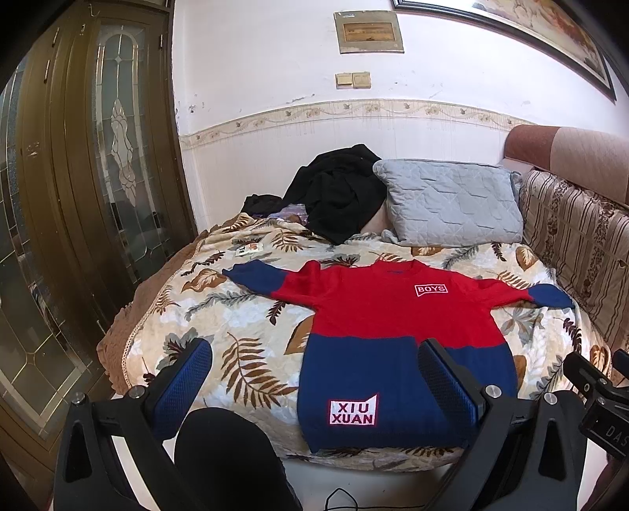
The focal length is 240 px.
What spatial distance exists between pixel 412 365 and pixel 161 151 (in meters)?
1.50

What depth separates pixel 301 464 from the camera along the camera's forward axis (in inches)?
21.61

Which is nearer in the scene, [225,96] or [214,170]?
[225,96]

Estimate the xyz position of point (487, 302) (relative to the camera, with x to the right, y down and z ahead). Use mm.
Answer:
(421, 78, 471)

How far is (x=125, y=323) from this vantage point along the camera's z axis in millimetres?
502

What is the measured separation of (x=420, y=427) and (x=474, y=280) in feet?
1.49

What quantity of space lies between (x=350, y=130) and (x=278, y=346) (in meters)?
1.06

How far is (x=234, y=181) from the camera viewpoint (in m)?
1.31

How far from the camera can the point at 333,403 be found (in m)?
0.34

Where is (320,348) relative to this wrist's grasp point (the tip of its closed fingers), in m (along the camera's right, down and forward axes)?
(0.012, 0.107, 0.295)

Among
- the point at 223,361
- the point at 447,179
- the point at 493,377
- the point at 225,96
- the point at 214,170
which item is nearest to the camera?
the point at 493,377

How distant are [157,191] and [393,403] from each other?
4.612 ft

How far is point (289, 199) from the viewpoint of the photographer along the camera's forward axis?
1149 mm

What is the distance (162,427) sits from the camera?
0.06 metres

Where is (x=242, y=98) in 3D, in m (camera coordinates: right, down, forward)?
(-0.393, -0.956, 1.050)

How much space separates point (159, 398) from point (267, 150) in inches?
52.50

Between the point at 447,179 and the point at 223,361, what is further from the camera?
the point at 447,179

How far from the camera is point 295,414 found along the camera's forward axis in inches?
13.96

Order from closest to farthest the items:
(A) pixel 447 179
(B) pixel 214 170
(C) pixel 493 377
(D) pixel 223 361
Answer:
(C) pixel 493 377 → (D) pixel 223 361 → (A) pixel 447 179 → (B) pixel 214 170

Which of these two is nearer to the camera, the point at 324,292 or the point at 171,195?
the point at 324,292

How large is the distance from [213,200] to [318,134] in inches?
30.61

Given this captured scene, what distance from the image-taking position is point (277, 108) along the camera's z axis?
1.05 meters

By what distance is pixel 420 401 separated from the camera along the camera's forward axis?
1.024 ft

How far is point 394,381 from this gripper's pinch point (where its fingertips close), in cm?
29.4

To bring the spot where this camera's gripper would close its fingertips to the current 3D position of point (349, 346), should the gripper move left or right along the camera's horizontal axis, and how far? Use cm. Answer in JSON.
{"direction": "right", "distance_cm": 6.6}

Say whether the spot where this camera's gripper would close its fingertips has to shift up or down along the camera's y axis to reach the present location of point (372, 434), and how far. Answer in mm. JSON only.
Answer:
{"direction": "down", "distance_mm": 230}

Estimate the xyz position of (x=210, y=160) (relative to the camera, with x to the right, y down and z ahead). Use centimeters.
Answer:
(-63.4, -67.2, 127.6)
